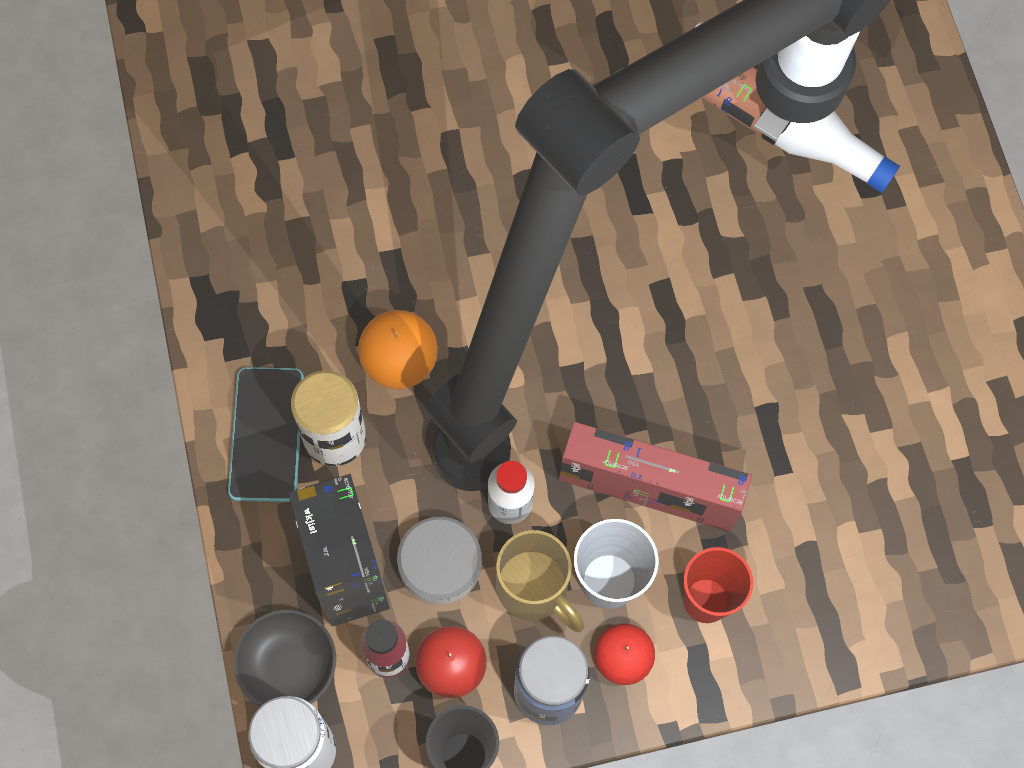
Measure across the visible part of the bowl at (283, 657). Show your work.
Physical size: about 10.0 cm
Opposite edges: (234, 660), (335, 654)
Apparent size = sqrt((335 - 234)^2 + (660 - 654)^2) = 101 px
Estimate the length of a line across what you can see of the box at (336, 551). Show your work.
Physical size: about 6.1 cm
Opposite edges: (306, 560), (370, 541)
Apparent size = sqrt((370 - 306)^2 + (560 - 541)^2) = 67 px
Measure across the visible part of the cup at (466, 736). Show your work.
Physical size: about 6.6 cm
Opposite edges: (427, 736), (498, 736)
Apparent size = 498 - 427 = 71 px
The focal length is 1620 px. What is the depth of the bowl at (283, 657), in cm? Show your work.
Distance from the camera = focal length * physical size / apparent size = 1620 * 10.0 / 101 = 160.4 cm
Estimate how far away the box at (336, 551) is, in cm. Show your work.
Distance from the camera = focal length * physical size / apparent size = 1620 * 6.1 / 67 = 147.5 cm
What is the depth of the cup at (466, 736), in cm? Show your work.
Distance from the camera = focal length * physical size / apparent size = 1620 * 6.6 / 71 = 150.6 cm
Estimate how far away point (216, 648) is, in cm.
246.1
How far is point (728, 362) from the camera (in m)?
1.738
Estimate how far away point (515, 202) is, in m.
1.795
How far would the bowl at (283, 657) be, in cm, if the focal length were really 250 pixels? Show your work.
Distance from the camera = focal length * physical size / apparent size = 250 * 10.0 / 101 = 24.8 cm
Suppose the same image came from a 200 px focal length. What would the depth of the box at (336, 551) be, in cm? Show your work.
Distance from the camera = focal length * physical size / apparent size = 200 * 6.1 / 67 = 18.2 cm
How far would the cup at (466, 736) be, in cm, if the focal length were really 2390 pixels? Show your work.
Distance from the camera = focal length * physical size / apparent size = 2390 * 6.6 / 71 = 222.2 cm
